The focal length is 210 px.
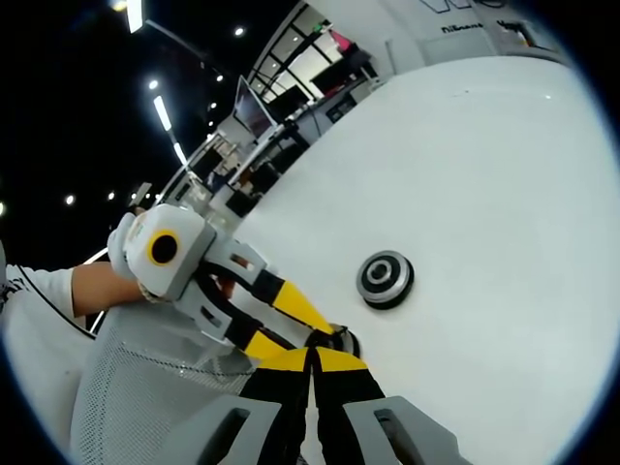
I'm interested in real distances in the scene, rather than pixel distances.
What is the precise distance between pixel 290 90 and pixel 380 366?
296.8cm

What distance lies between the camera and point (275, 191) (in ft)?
1.716

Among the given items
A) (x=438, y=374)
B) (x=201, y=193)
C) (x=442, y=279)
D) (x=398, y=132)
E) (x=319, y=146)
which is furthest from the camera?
(x=201, y=193)

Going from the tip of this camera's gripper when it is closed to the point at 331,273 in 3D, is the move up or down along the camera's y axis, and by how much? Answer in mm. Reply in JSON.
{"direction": "up", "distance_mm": 34}

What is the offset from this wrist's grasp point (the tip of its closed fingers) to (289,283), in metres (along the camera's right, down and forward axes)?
(-0.020, -0.036, 0.014)

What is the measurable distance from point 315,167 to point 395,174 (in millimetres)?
247

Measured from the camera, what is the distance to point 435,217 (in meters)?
0.157

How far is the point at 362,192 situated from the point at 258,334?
0.209 meters

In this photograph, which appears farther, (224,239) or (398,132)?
(398,132)

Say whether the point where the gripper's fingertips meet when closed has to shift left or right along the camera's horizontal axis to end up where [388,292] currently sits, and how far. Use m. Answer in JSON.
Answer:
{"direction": "right", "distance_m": 0.047}

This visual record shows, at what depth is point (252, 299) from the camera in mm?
268

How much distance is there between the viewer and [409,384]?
94mm

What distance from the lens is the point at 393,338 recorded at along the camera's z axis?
12.2 centimetres

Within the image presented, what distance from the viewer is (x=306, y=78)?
2.927 metres

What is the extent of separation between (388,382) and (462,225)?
0.130 metres

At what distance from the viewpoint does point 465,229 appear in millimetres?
129

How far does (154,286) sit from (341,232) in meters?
0.196

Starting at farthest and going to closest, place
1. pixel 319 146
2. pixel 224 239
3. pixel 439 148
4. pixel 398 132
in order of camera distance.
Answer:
pixel 319 146 > pixel 398 132 > pixel 439 148 > pixel 224 239

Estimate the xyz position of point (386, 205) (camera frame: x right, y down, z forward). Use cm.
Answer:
(7.9, -4.4, 20.9)

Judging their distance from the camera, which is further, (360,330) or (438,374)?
(360,330)

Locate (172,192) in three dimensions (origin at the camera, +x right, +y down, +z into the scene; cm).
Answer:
(-371.7, -143.2, 440.6)

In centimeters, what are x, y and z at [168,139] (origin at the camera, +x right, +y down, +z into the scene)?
(-298.9, -221.7, 302.6)

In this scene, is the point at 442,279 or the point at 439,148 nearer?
the point at 442,279

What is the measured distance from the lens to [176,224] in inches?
5.03

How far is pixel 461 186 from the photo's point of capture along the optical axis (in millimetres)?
153

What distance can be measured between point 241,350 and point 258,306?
0.125m

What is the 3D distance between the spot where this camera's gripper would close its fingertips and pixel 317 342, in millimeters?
13
